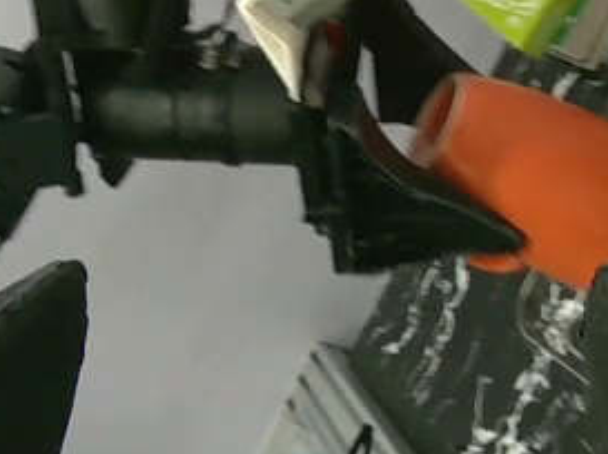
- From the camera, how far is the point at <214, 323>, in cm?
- 90.7 centimetres.
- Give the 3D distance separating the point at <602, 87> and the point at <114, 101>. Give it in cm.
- 42.5 centimetres.
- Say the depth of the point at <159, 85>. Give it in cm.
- 39.8 centimetres.
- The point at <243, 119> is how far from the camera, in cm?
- 38.9 centimetres.
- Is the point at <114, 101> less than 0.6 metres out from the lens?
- Yes.
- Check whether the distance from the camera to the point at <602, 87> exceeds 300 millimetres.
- Yes.
